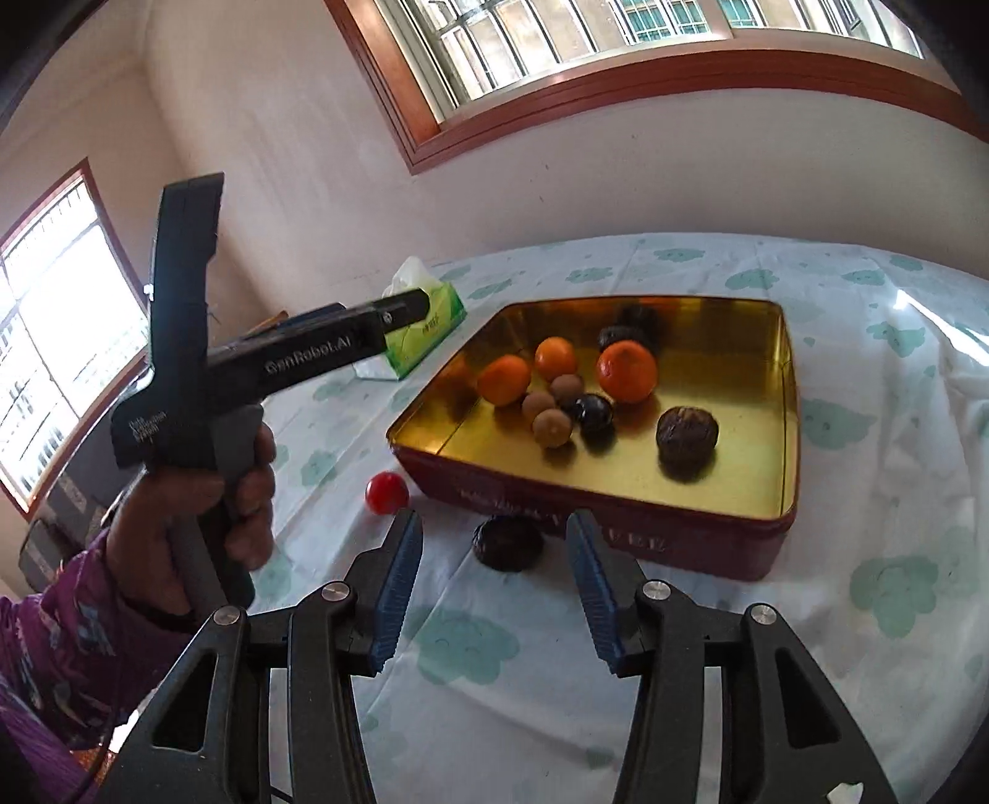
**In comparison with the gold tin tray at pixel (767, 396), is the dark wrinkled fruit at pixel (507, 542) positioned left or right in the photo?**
Left.

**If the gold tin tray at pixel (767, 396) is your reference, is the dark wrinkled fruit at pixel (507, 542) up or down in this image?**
Down.

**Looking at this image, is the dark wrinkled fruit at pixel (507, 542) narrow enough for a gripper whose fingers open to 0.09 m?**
Yep.

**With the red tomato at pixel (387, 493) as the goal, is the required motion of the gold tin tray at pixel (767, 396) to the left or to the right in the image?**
Left.

